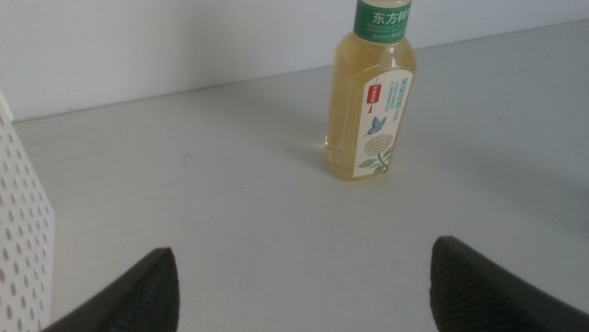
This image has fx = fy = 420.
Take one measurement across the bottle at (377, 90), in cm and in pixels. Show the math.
Actual span ~ 6.5 cm
Endpoints: (332, 86), (408, 93)
Apparent span = sqrt((408 - 332)**2 + (93 - 86)**2) = 76 px
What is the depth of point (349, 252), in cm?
35.6
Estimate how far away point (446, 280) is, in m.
0.11
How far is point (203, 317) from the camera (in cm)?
31.4
